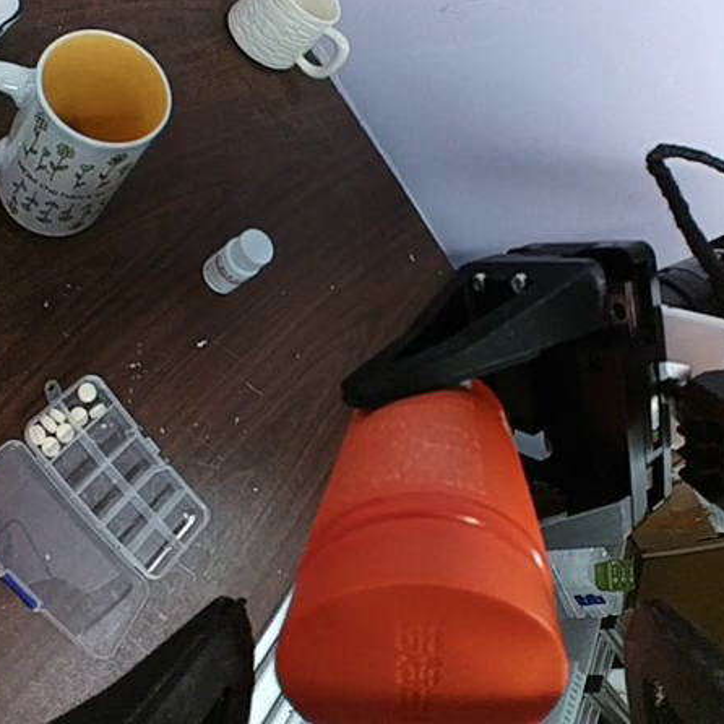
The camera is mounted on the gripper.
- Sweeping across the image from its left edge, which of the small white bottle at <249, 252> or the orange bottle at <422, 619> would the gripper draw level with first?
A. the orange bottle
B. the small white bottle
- B
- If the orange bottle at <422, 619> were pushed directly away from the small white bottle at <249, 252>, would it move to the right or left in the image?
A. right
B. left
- A
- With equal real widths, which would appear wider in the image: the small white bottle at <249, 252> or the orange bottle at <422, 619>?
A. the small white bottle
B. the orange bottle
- B
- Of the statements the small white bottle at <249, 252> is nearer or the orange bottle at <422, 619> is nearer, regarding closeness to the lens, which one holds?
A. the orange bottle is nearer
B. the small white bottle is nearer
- A
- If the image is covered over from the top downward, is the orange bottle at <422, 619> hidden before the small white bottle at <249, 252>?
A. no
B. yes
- A
